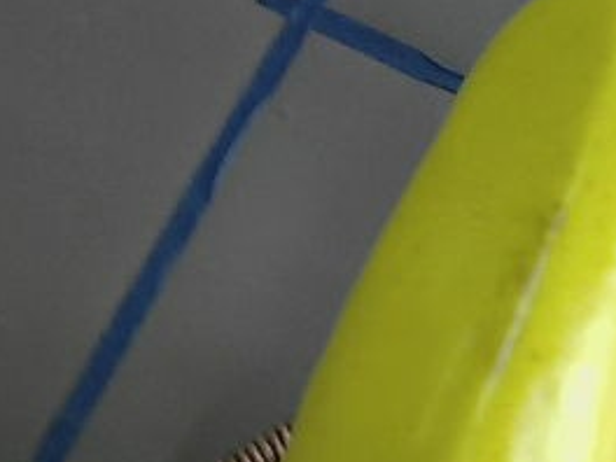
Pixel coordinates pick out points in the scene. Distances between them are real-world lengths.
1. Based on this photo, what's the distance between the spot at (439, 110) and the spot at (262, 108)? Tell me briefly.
My estimate is 62 millimetres.
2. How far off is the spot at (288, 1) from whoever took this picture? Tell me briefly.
It's 390 millimetres away.
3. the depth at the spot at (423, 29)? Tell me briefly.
About 386 millimetres from the camera.
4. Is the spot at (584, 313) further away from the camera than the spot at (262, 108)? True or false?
False
